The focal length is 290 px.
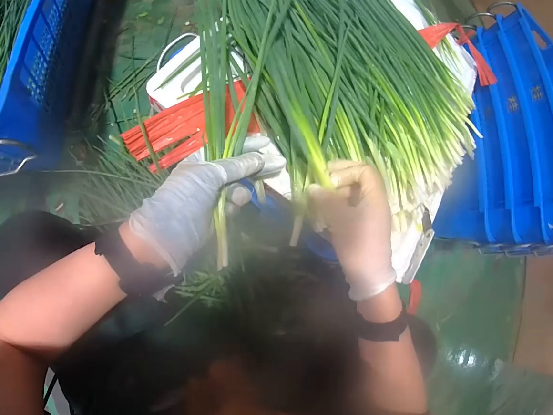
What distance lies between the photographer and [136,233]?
21.3 cm

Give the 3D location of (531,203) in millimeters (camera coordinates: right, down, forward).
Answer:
(541, -8, 445)

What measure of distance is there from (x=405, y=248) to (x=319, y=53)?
307 mm

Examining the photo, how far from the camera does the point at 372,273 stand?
0.814ft

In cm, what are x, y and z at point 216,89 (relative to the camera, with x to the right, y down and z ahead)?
(-6.2, -12.4, 28.6)

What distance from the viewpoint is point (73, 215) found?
0.592 meters

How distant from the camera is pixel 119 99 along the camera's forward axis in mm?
654

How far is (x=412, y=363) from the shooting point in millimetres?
249

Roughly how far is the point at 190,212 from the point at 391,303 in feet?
0.654

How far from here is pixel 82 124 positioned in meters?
0.582

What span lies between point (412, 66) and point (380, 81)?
15.1 centimetres

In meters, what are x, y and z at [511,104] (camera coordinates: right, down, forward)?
(0.561, -0.242, 0.496)

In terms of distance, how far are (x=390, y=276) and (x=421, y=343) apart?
0.134 meters

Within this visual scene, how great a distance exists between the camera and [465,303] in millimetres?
898

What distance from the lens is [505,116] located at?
1.691 ft

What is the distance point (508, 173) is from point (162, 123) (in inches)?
26.95

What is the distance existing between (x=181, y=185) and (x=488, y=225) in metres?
0.667

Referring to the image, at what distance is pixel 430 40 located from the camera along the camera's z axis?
51.7cm
